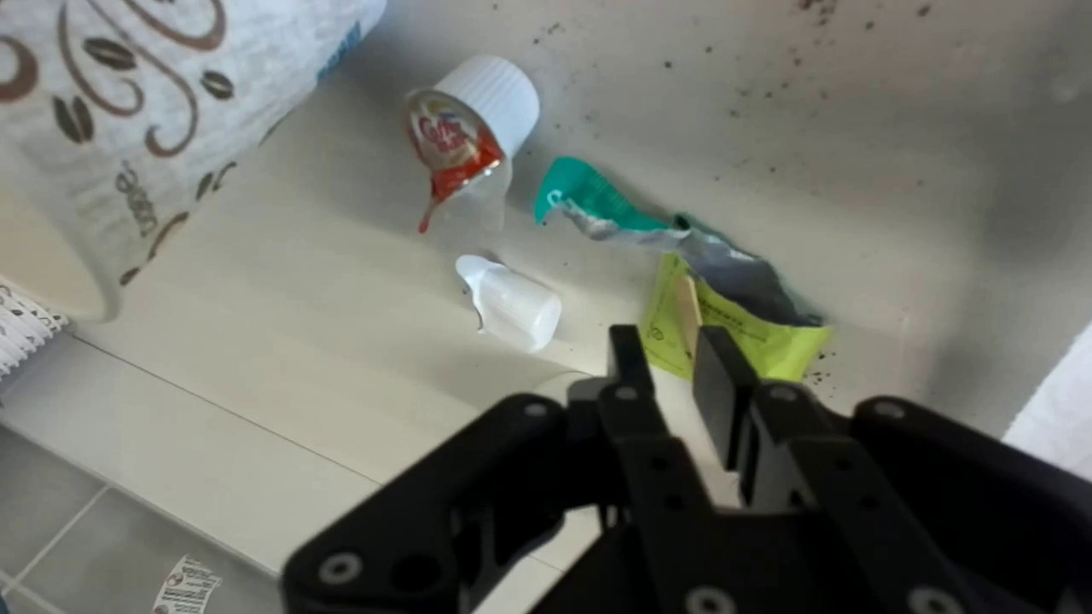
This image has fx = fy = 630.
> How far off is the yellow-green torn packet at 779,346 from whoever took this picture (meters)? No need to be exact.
0.20 m.
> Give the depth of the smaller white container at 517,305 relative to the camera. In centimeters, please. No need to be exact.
24 cm.
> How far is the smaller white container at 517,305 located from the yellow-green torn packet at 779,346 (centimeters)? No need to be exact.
9 cm.
